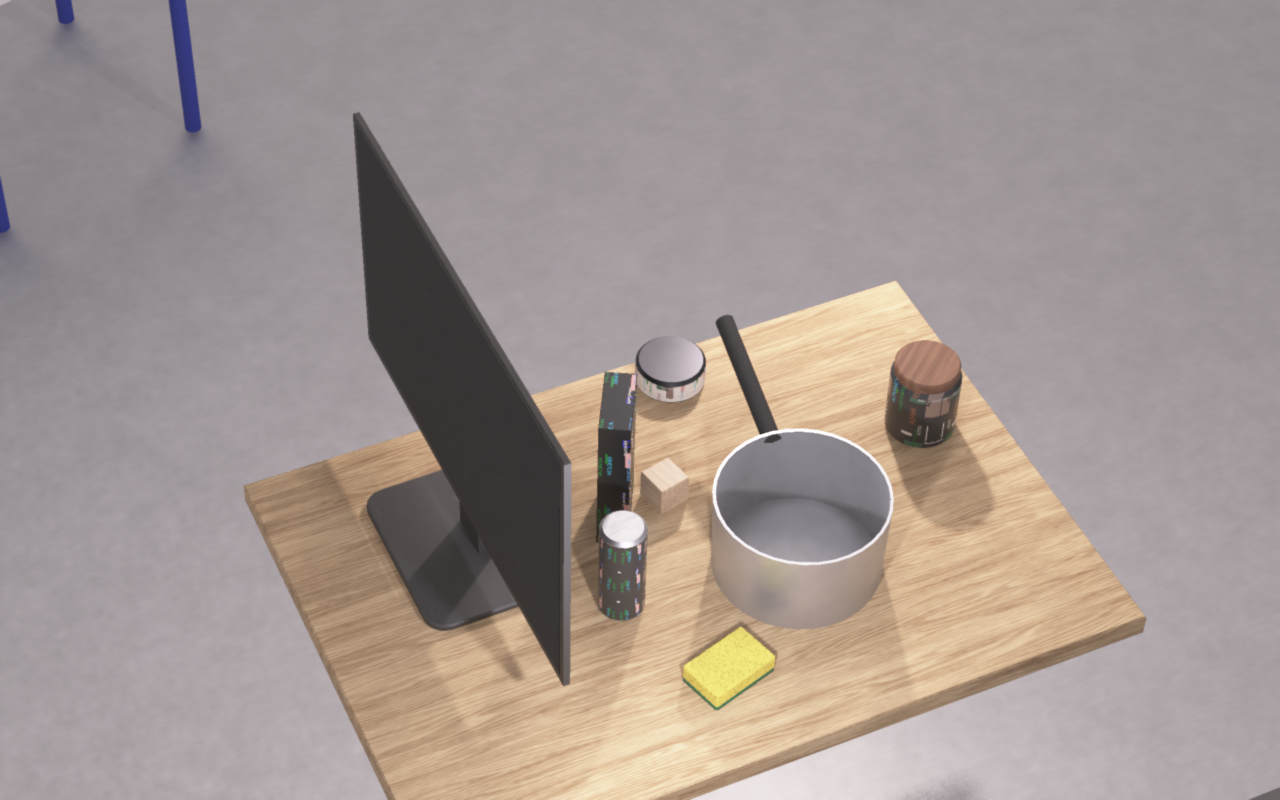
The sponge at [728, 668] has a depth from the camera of 3.0 m.
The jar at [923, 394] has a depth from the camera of 3.2 m.
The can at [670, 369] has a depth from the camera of 3.2 m.
